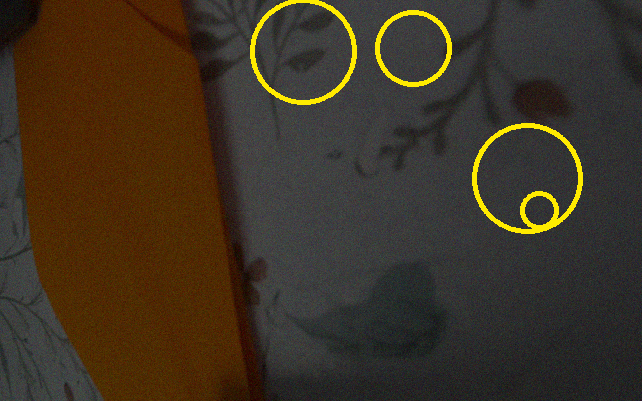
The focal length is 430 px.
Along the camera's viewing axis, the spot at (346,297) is 8.0 centimetres out.
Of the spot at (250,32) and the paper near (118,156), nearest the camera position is the spot at (250,32).
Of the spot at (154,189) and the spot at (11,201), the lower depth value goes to the spot at (154,189).
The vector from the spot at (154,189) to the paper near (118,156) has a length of 1.8 centimetres.
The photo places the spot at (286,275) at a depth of 8.6 centimetres.
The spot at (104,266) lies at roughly 11.6 centimetres from the camera.
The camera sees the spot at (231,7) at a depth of 8.9 centimetres.
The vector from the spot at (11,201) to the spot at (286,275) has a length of 13.8 centimetres.
